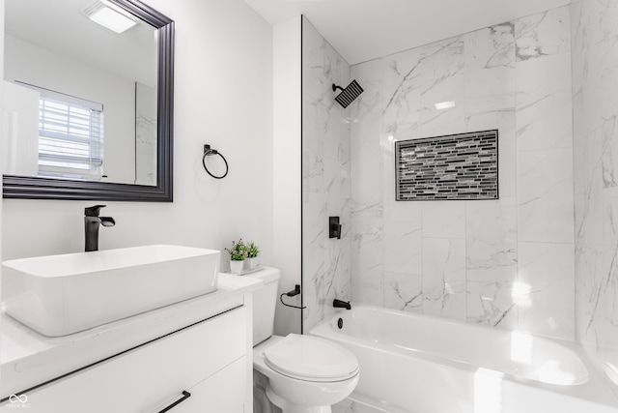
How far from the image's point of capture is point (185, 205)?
1.57 m

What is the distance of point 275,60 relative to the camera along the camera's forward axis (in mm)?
2213

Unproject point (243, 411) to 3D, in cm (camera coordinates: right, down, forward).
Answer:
(-25, 80, 124)

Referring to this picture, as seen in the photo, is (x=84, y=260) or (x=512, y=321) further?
(x=512, y=321)

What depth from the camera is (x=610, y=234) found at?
141 cm

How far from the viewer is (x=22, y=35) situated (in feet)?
3.50

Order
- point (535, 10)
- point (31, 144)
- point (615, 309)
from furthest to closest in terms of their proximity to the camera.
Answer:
point (535, 10) > point (615, 309) > point (31, 144)

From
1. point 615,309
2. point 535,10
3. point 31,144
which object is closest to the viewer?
point 31,144

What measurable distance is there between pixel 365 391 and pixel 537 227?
1.50 meters

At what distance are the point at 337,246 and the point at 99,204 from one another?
5.56 ft

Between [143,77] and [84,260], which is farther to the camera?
[143,77]

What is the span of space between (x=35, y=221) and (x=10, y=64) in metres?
0.52

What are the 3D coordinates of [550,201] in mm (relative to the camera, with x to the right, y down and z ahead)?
(1539, -31, 2021)

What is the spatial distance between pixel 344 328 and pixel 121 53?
2.19 m

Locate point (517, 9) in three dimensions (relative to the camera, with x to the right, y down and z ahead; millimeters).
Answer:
(1333, -1262, 2035)

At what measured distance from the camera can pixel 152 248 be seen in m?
1.32

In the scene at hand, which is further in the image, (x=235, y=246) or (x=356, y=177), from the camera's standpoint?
(x=356, y=177)

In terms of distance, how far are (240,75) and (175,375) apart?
163cm

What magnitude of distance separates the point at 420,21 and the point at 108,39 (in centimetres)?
189

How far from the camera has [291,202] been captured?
2.13 metres

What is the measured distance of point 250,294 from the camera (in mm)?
1273

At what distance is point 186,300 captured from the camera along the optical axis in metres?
1.02

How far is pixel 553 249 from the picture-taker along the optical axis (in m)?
2.01
